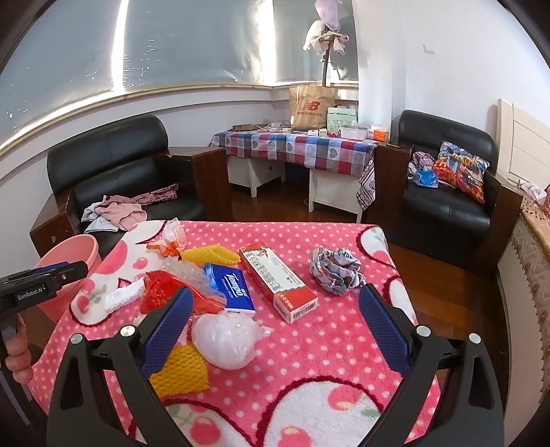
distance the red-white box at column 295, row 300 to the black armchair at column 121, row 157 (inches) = 48.9
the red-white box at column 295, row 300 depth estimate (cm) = 23.6
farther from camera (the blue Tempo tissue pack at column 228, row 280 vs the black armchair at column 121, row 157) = black armchair
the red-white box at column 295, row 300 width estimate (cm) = 4.5
